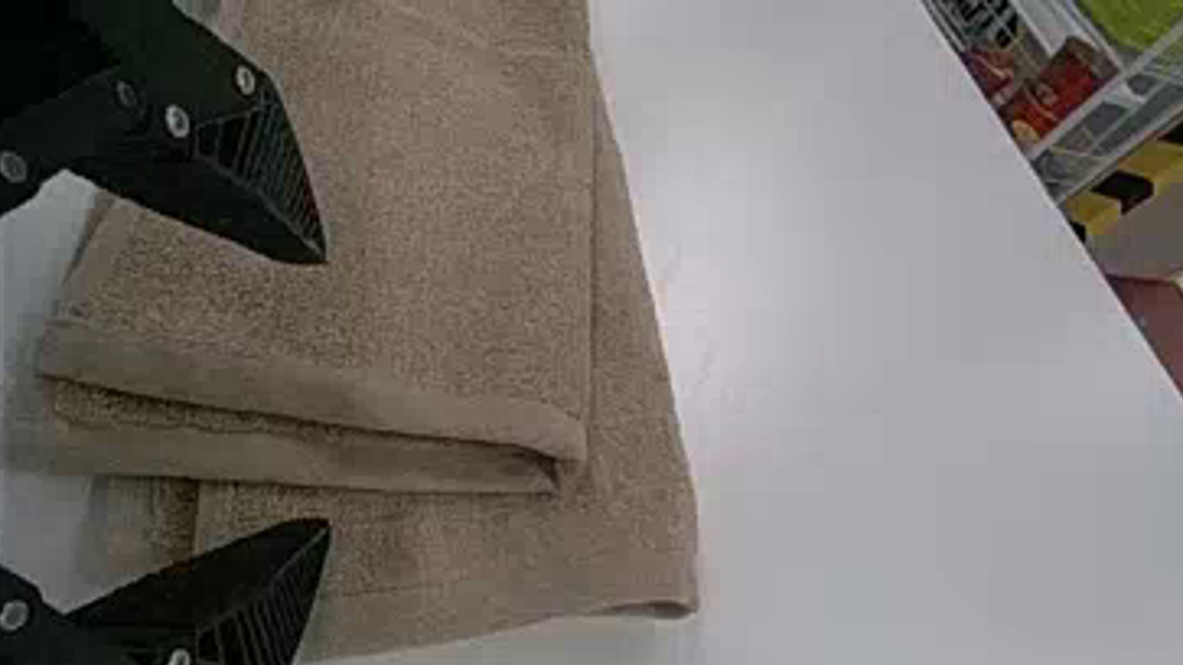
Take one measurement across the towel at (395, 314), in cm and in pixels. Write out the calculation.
Actual size ~ 19.9 cm
Edges: (40, 358), (648, 284)
Size in the image = sqrt((648 - 40)**2 + (358 - 284)**2) = 612 px
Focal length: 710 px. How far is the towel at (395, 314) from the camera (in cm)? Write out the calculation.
Depth = focal length * actual size / size in the image = 710 * 19.9 / 612 = 23.1 cm
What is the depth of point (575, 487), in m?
0.230
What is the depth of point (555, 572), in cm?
21.1
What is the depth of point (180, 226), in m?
0.225
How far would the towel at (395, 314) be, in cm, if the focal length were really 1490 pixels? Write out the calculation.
Depth = focal length * actual size / size in the image = 1490 * 19.9 / 612 = 48.4 cm
